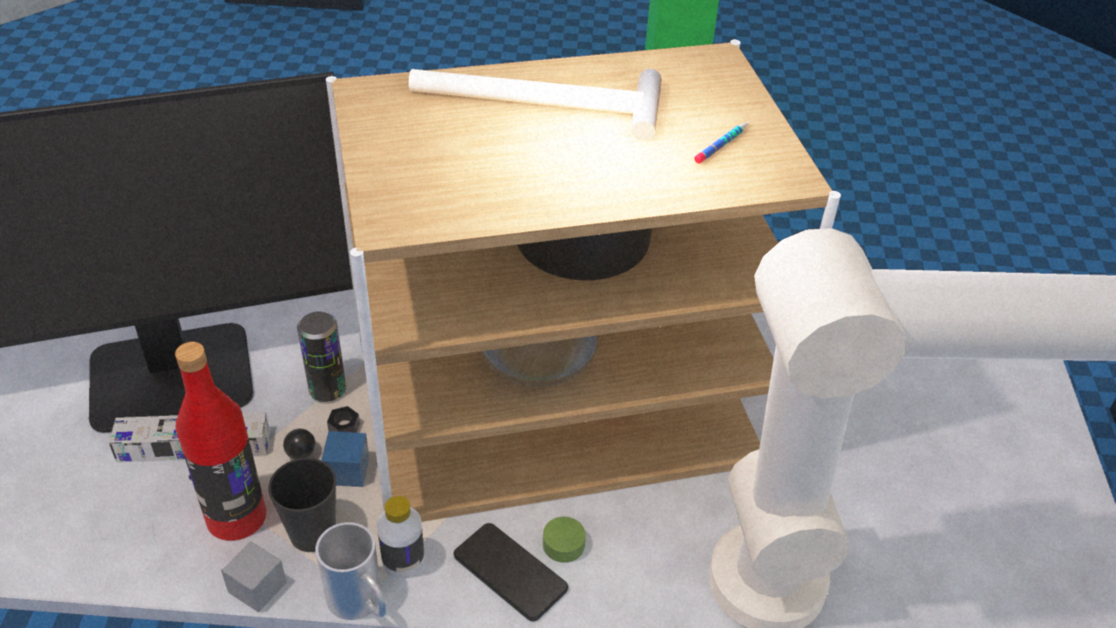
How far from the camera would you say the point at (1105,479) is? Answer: around 5.0 ft
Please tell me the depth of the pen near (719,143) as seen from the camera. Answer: around 4.0 ft
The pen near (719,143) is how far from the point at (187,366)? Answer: around 2.1 ft
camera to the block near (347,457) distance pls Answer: around 4.7 ft
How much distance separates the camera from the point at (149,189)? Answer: around 4.5 ft
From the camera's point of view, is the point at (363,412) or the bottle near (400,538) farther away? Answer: the point at (363,412)
